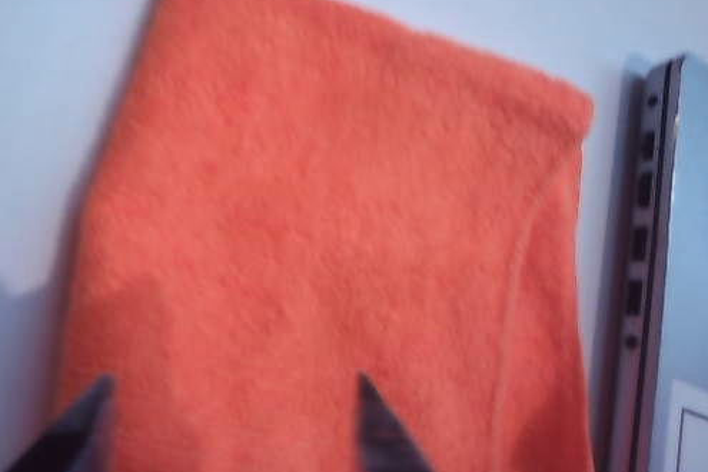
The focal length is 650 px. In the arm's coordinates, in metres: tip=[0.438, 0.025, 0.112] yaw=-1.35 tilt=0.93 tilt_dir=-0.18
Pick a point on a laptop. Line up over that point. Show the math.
Laptop: at (687, 268)
Spot straight below the gripper: (140, 384)
Error right in the image: about 0.197 m
Error up in the image: about 0.042 m
Image right, in the arm's axes = (cos(yaw), sin(yaw)) = (cos(-1.35), sin(-1.35)) = (0.219, -0.976)
Image up, in the arm's axes = (-sin(yaw), cos(yaw)) = (0.976, 0.219)
Move = error right * image right + error up * image up = 0.197 * (0.219, -0.976) + 0.042 * (0.976, 0.219) = (0.084, -0.183) m
Goal = tip + move = (0.438, 0.025) + (0.084, -0.183) = (0.522, -0.158) m
Length of the move = sqrt(0.084^2 + (-0.183)^2) = 0.201 m
Lined up before moving (within 0.02 m)? 0.201 >= 0.02, so no
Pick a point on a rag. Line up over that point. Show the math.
Rag: at (328, 238)
Spot straight below the gripper: (140, 384)
Error right in the image: about 0.051 m
Error up in the image: about 0.038 m
Image right, in the arm's axes = (cos(yaw), sin(yaw)) = (cos(-1.35), sin(-1.35)) = (0.219, -0.976)
Image up, in the arm's axes = (-sin(yaw), cos(yaw)) = (0.976, 0.219)
Move = error right * image right + error up * image up = 0.051 * (0.219, -0.976) + 0.038 * (0.976, 0.219) = (0.048, -0.041) m
Goal = tip + move = (0.438, 0.025) + (0.048, -0.041) = (0.486, -0.016) m
Length of the move = sqrt(0.048^2 + (-0.041)^2) = 0.063 m
Lined up before moving (within 0.02 m)? 0.063 >= 0.02, so no
